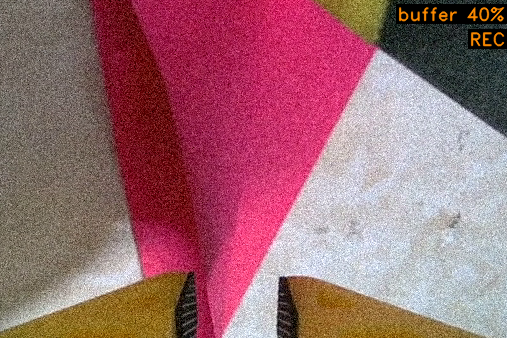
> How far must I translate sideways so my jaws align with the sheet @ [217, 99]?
left: 0.004 m
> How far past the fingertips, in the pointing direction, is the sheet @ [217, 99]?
0.027 m
